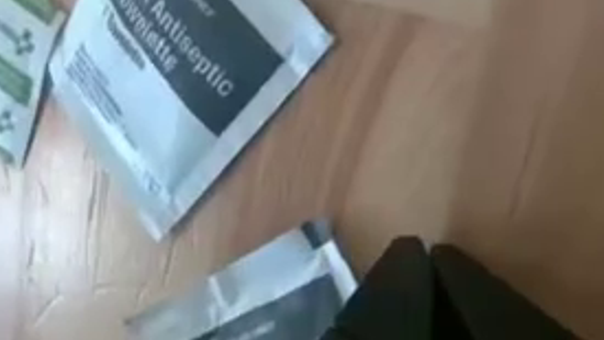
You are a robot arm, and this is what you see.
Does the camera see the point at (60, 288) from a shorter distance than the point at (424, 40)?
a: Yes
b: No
b: No
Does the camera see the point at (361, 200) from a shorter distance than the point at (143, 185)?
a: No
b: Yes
b: Yes
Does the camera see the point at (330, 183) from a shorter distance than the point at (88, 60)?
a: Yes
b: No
a: Yes
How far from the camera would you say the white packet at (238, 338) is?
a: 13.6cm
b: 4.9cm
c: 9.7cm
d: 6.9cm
a: 13.6cm
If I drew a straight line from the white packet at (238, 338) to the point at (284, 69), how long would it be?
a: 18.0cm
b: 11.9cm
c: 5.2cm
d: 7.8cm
c: 5.2cm
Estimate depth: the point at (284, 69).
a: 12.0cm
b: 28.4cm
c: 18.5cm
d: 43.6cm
a: 12.0cm
